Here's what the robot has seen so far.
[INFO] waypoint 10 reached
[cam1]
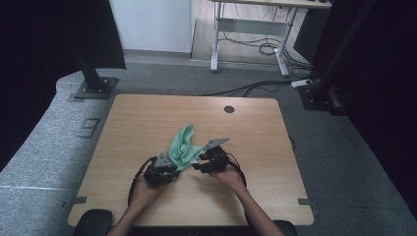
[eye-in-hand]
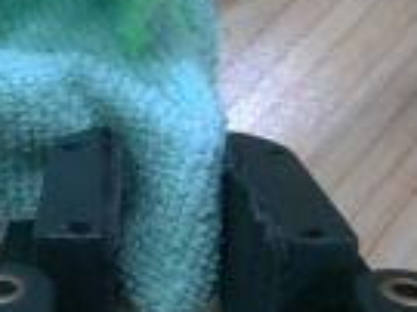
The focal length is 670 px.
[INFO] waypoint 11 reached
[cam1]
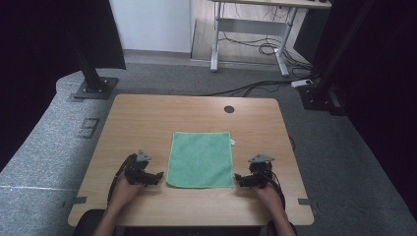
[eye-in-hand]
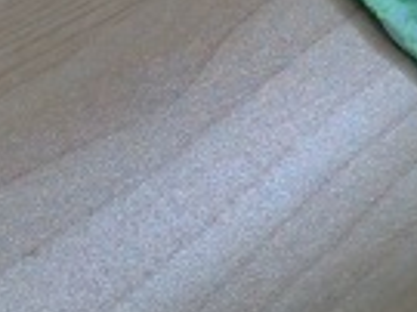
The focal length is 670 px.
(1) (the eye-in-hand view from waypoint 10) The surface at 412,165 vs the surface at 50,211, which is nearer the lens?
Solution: It looks like the surface at 50,211 is nearer.
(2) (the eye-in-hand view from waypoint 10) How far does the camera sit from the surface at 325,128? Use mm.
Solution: Maybe 134 millimeters.
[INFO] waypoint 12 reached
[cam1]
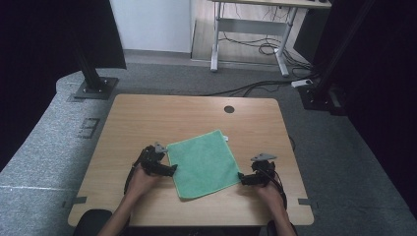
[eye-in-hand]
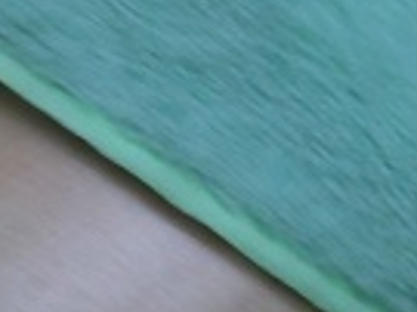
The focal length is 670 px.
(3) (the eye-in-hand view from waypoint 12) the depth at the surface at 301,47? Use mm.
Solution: Around 130 millimeters.
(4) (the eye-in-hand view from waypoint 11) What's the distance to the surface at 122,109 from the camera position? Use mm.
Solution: 108 millimeters.
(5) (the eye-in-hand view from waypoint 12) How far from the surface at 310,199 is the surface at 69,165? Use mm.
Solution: approx 42 millimeters
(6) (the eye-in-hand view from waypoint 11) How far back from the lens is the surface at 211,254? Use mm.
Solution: Approximately 99 millimeters.
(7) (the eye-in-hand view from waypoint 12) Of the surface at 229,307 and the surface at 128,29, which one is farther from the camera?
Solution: My answer is the surface at 128,29.
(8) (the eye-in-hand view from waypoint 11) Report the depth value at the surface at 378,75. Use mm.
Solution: Roughly 117 millimeters.
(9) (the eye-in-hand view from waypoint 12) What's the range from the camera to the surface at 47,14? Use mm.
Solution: It's roughly 128 millimeters from the lens.
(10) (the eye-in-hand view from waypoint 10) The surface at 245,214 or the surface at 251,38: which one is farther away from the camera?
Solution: The surface at 251,38 is the more distant one.
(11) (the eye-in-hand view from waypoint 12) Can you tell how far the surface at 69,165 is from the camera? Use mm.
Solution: Estimated at 114 millimeters.
